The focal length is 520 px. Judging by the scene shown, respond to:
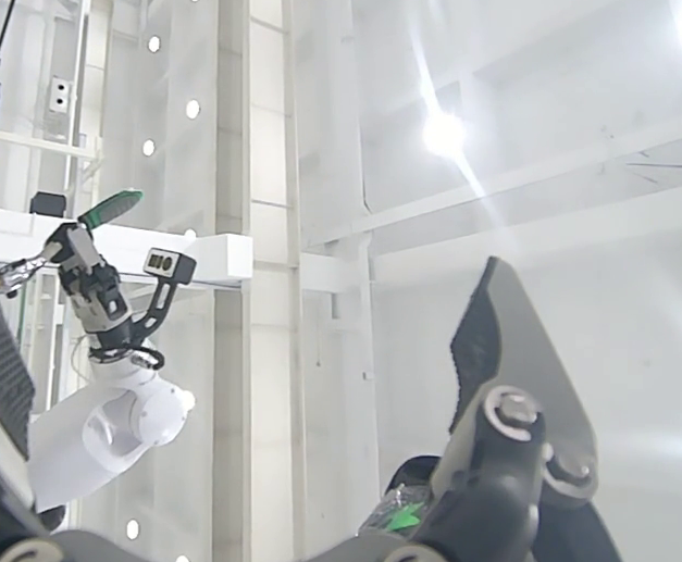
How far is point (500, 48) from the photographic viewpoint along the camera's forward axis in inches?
154.66

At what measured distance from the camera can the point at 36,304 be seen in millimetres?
6236

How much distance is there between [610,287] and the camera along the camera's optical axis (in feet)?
12.47

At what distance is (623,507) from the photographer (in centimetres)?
374.1

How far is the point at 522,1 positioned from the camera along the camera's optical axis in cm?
381.3

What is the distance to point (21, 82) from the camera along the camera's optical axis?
206.44 inches

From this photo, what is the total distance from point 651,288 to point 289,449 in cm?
324.1

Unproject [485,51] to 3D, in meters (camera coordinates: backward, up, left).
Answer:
(-3.993, 1.696, -1.060)

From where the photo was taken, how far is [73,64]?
5.55 metres

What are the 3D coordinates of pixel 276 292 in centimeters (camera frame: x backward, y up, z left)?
(-505.4, -11.7, 60.7)

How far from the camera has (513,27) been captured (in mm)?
3869

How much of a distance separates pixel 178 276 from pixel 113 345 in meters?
0.11

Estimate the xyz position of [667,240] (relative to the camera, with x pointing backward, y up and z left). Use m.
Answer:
(-3.591, 0.256, -1.975)

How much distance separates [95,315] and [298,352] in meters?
4.68

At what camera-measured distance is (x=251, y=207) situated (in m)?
4.85
